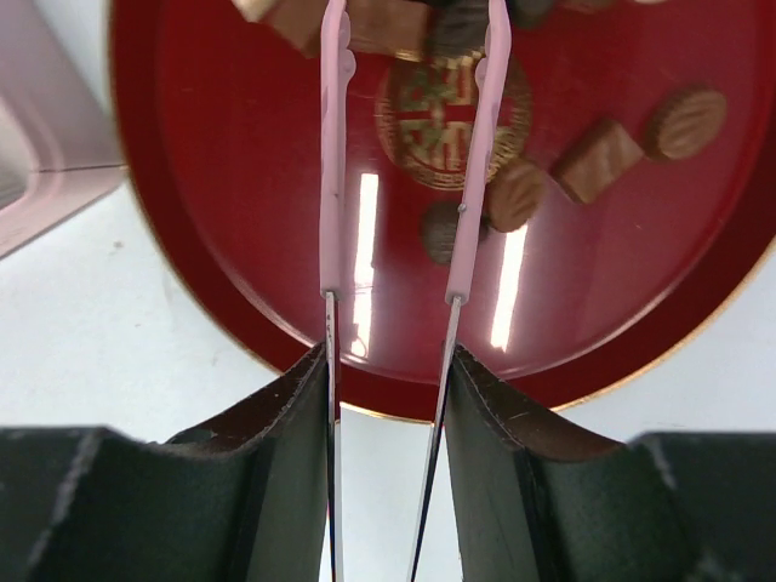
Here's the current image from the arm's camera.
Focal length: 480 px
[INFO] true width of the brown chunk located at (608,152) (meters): 0.023
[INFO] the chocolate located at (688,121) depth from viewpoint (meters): 0.198
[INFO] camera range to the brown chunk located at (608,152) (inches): 8.0
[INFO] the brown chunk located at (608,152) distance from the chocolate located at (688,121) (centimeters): 3.5
